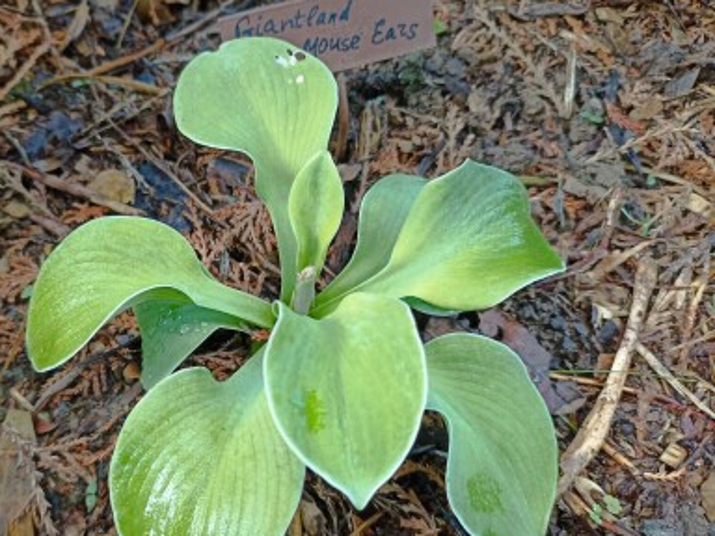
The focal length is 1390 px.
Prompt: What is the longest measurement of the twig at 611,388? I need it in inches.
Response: 4.2 in

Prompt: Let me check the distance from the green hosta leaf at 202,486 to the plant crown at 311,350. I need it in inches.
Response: 2.6 in

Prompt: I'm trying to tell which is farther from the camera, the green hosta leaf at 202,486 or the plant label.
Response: The plant label

